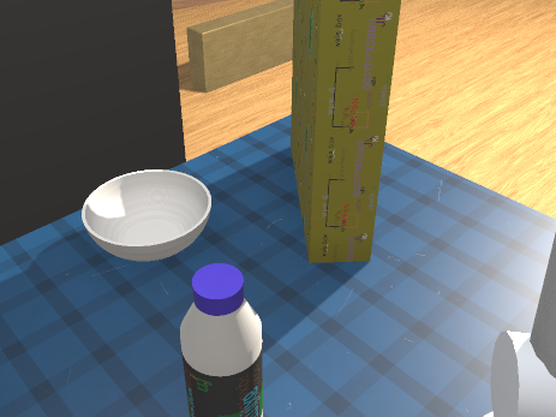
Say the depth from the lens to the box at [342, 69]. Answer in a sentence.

Looking through the camera, the box at [342, 69] is about 44.2 cm away.

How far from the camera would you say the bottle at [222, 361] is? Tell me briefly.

The bottle at [222, 361] is at a depth of 35.2 cm.

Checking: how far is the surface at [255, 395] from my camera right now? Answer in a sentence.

In this image, the depth of the surface at [255, 395] is roughly 38.7 cm.

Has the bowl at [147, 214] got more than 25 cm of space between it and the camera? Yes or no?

Yes

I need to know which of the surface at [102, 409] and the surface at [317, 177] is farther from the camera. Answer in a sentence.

In terms of distance to the camera, between the surface at [102, 409] and the surface at [317, 177] the larger belongs to the surface at [317, 177].

